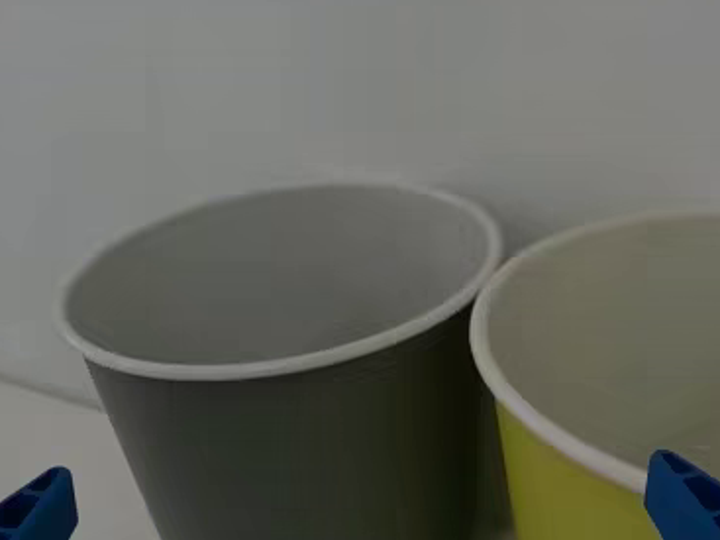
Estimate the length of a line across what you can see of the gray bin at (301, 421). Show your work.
Physical span ≈ 17.0 cm
Edges: (118, 434), (476, 463)
Span in pixels = sqrt((476 - 118)^2 + (463 - 434)^2) = 359 px
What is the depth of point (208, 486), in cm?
30.8
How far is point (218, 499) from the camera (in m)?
0.312
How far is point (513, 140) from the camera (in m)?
0.397
